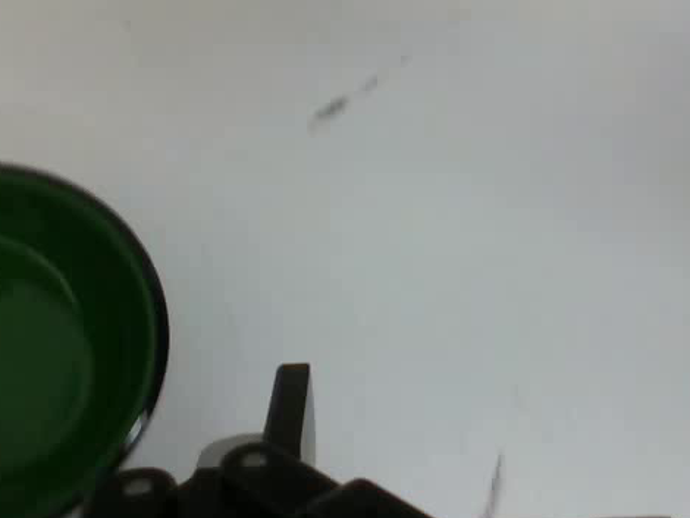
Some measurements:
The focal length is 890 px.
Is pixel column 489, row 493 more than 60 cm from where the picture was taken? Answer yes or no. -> No
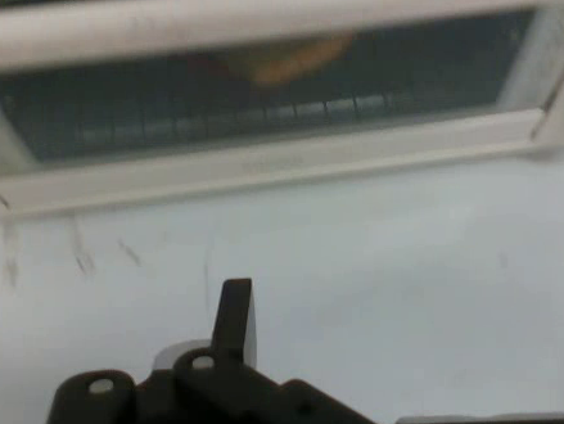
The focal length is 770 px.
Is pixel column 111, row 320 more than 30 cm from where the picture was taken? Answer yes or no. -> Yes
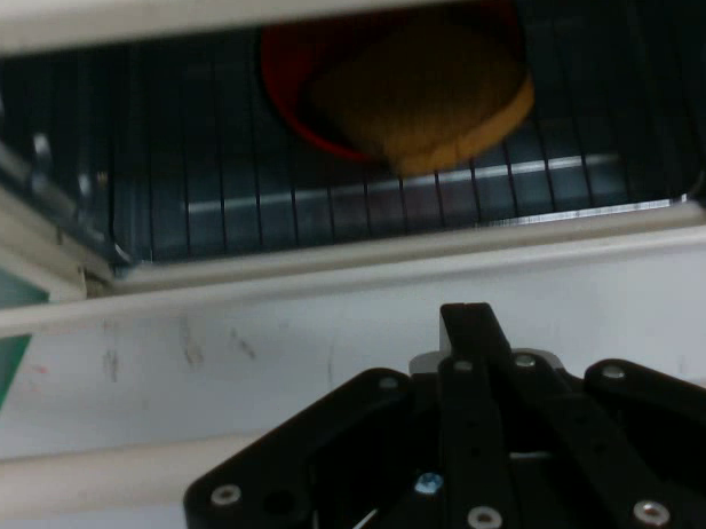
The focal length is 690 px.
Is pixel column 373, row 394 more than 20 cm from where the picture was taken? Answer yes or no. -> No
